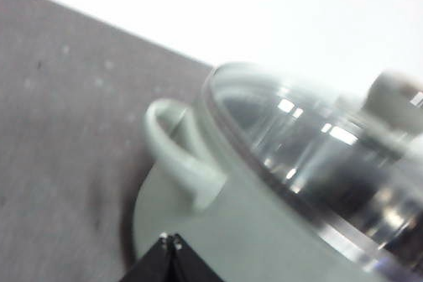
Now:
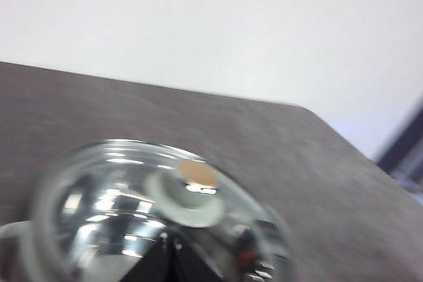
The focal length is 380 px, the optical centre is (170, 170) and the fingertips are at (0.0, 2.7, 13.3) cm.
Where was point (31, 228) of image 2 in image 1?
[192, 111]
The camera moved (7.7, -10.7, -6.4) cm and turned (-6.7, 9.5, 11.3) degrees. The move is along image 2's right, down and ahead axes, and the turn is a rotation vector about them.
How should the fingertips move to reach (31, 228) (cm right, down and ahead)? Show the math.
In image 1: (192, 111)
Lens distortion: small
Corrected for the turn = (192, 111) rotated by (6.7, -9.5, -11.3) degrees = (112, 67)
Disparity in y = 67 - 228 = -161 px
Pixels from centre = 67 - 170 = -103 px
Depth = (focal length · move down - pixels from centre · move ahead) / disparity = (380 · (-10.7) - (-103) · (-6.4)) / (-161) = (-4066 - 659.2) / (-161) = -4725.2 / (-161) = 29.3 cm
Right of the camera = (x - centre x) · depth / focal length = (31 - 170) · 29.3 / 380 = -10.7 cm
Down from the camera = (y - centre y) · depth / focal length = (228 - 170) · 29.3 / 380 = 4.5 cm
Offset = (right, down, depth) - fingertips = (-10.7, 4.5, 29.3) - (0.0, 2.7, 13.3) = (-10.7, 1.8, 16.0) cm
Between the fingers? no
